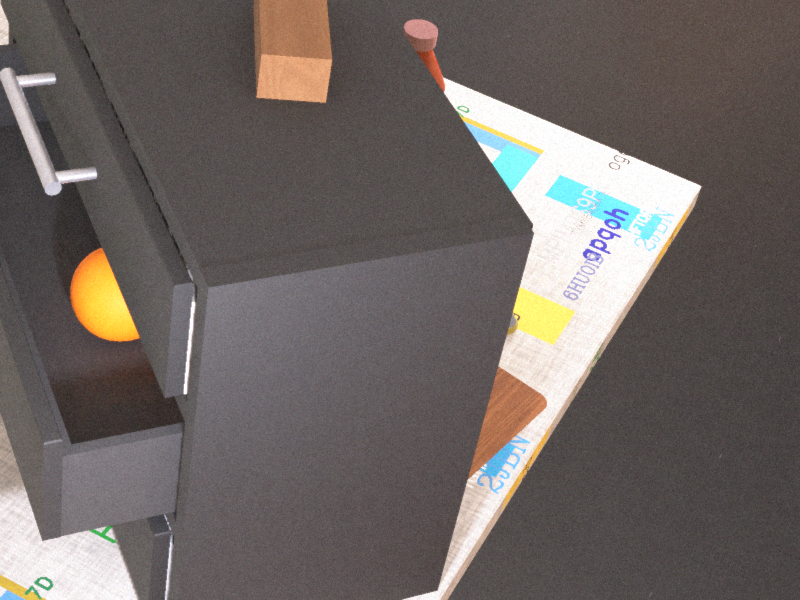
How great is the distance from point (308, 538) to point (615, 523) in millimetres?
1282

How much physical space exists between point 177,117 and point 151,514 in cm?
25.9

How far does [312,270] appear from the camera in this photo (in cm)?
95.5

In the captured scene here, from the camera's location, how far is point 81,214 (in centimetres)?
129.5

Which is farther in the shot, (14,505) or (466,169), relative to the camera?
(14,505)

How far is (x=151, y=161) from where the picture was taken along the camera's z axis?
1005mm

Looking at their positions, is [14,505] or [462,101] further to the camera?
[462,101]

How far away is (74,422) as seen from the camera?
1.139 m

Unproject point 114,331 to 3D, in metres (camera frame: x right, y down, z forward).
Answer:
(-0.199, 0.022, 1.169)

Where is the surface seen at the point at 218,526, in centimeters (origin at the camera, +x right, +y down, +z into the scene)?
(-11.7, 14.7, 108.6)

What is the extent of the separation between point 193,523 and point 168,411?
112 millimetres

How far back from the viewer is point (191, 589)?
1122 mm

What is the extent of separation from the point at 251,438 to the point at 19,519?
0.933 feet

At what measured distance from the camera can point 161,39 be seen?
1098mm

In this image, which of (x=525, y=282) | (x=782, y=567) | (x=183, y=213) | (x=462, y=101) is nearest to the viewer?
(x=183, y=213)

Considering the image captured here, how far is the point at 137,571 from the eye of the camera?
3.838 ft

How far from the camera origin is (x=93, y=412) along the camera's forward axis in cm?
114.8

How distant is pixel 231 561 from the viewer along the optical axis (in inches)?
44.02

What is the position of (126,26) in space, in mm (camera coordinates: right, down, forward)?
(-180, -180, 1103)

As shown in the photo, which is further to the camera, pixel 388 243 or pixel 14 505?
pixel 14 505

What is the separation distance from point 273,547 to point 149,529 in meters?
0.083

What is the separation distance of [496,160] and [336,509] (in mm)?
602

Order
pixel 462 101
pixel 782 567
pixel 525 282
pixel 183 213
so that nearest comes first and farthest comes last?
1. pixel 183 213
2. pixel 525 282
3. pixel 462 101
4. pixel 782 567
